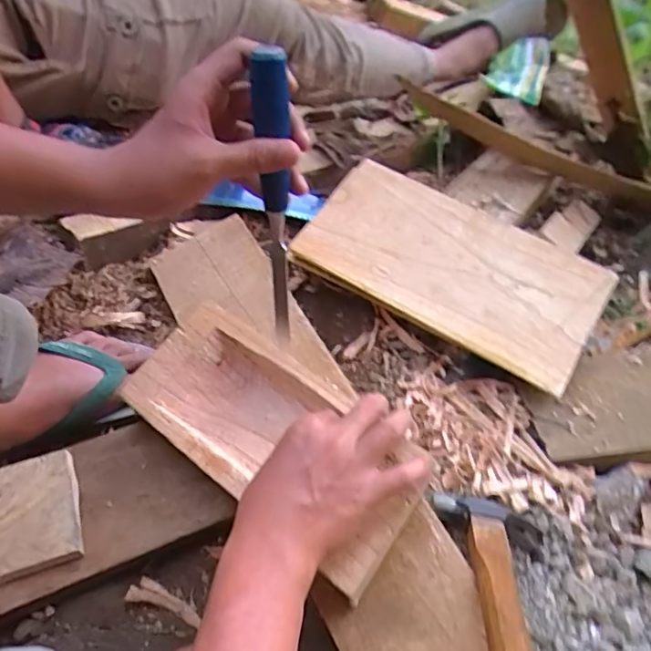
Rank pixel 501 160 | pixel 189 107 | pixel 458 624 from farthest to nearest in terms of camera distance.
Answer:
pixel 501 160, pixel 458 624, pixel 189 107

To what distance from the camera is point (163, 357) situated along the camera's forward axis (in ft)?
1.64

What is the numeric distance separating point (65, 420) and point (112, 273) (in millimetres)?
189

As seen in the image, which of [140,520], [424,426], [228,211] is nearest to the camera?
[140,520]

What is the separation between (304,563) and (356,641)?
0.431 ft

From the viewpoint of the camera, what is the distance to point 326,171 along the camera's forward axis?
77.9cm

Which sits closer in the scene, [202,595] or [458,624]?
[458,624]

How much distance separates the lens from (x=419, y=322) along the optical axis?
0.61 m

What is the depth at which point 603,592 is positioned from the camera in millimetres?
488

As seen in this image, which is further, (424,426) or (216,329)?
(424,426)

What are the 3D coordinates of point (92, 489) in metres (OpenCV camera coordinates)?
(-0.208, 0.146, 0.501)

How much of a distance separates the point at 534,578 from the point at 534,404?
0.17 metres

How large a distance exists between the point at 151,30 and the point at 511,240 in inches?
20.37

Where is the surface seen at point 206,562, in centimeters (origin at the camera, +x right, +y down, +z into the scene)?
(-10.8, 21.4, 50.8)

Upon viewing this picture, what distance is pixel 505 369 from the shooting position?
0.57 m

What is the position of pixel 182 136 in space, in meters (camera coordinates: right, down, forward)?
(-0.093, -0.123, 0.364)

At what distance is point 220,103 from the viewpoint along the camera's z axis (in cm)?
38.0

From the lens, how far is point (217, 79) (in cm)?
36.7

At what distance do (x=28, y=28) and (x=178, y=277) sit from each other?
1.122ft

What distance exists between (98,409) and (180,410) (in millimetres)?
127

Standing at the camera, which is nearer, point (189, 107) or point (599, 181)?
point (189, 107)

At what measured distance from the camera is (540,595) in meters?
0.47

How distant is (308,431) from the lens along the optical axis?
390 millimetres
